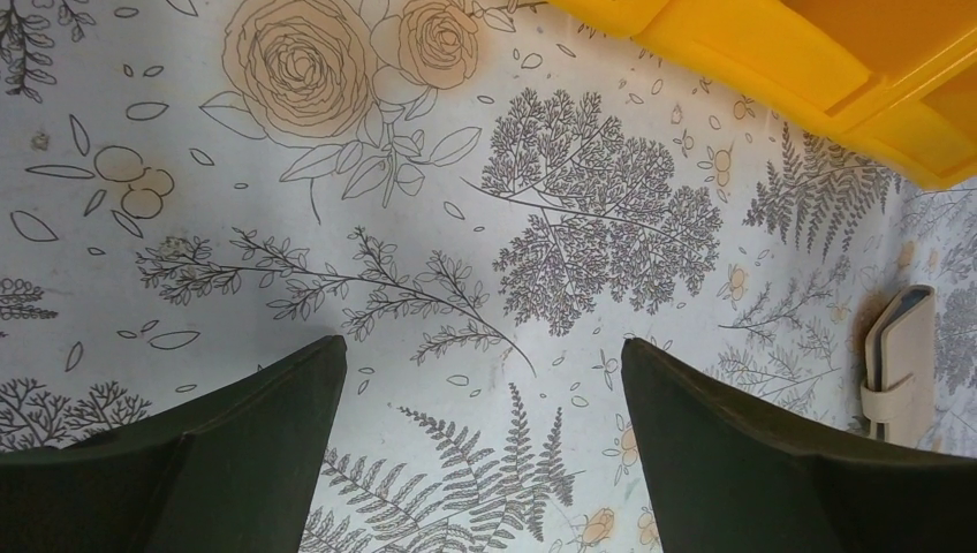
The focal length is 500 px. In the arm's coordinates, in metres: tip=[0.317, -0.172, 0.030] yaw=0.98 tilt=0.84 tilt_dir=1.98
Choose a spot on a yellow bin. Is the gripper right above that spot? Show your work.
Yellow bin: pixel (860, 66)
Spot straight below the gripper: (449, 326)
Error right in the image ≈ 0.143 m
Error up in the image ≈ 0.090 m
Image right, in the arm's axes = (cos(yaw), sin(yaw)) = (cos(0.98), sin(0.98)) = (0.557, 0.830)
Image up, in the arm's axes = (-sin(yaw), cos(yaw)) = (-0.830, 0.557)
Move = error right · image right + error up · image up = 0.143 · (0.557, 0.830) + 0.090 · (-0.830, 0.557) = (0.005, 0.169) m
Goal = tip + move = (0.317, -0.172) + (0.005, 0.169) = (0.322, -0.003) m
Distance to move = √(0.005² + 0.169²) = 0.169 m
Lined up (within 0.02 m)? 0.169 ≥ 0.02, so no
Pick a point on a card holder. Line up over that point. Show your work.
Card holder: pixel (900, 340)
Spot straight below the gripper: (449, 326)
Error right in the image ≈ 0.295 m
Error up in the image ≈ -0.047 m
Image right, in the arm's axes = (cos(yaw), sin(yaw)) = (cos(0.98), sin(0.98)) = (0.557, 0.830)
Image up, in the arm's axes = (-sin(yaw), cos(yaw)) = (-0.830, 0.557)
Move = error right · image right + error up · image up = 0.295 · (0.557, 0.830) + (-0.047) · (-0.830, 0.557) = (0.203, 0.219) m
Goal = tip + move = (0.317, -0.172) + (0.203, 0.219) = (0.520, 0.047) m
Distance to move = √(0.203² + 0.219²) = 0.299 m
Lined up to begin with (within 0.02 m)? 0.299 ≥ 0.02, so no
